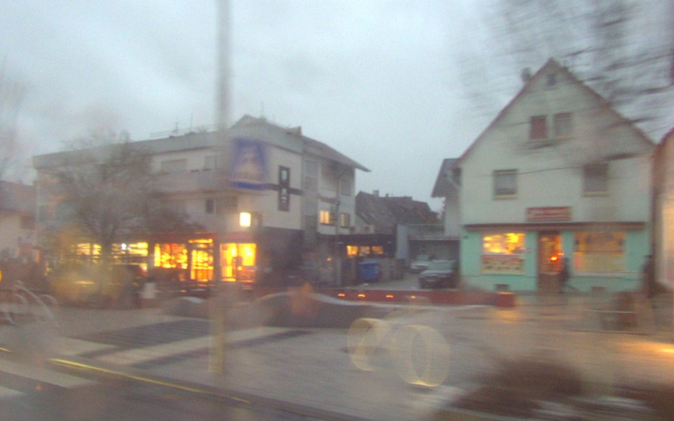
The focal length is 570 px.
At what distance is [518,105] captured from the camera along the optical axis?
243 inches

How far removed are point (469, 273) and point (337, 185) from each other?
66.7 ft

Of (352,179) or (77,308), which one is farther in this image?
(352,179)

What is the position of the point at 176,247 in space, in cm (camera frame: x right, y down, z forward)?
(-590, 133, 2054)

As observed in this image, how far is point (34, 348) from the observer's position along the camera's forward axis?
32.9 ft

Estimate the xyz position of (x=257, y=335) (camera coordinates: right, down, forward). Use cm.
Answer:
(-155, 237, 1099)

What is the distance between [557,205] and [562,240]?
5.44 feet

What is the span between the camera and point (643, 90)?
18.3 ft

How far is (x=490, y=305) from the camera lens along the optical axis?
2083 centimetres

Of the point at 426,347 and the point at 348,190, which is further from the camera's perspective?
the point at 348,190

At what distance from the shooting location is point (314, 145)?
26.6 ft

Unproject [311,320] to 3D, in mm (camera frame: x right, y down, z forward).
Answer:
(-548, 2221, 11801)

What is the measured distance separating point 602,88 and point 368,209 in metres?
72.3

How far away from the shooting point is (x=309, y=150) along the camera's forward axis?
8287mm

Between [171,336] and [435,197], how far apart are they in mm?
40754

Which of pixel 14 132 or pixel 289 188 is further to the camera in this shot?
pixel 14 132

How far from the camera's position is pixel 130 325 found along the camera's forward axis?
13.1 m

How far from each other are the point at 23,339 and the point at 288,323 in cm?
546

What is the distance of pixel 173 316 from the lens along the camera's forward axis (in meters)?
14.7

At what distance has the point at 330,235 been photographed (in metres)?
46.8

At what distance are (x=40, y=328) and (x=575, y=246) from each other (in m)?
23.6

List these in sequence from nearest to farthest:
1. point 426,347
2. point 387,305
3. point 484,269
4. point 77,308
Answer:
point 426,347, point 77,308, point 387,305, point 484,269

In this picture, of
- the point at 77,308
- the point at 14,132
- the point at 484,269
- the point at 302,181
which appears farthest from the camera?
the point at 484,269
